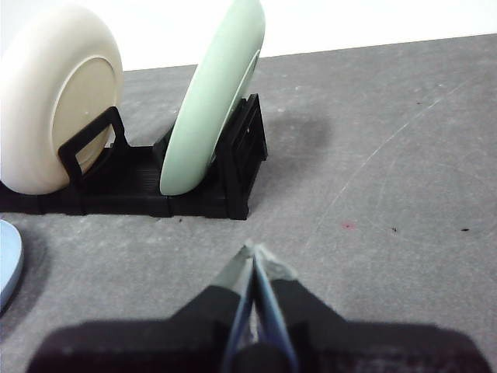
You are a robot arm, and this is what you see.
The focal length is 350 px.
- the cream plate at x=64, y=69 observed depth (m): 0.31
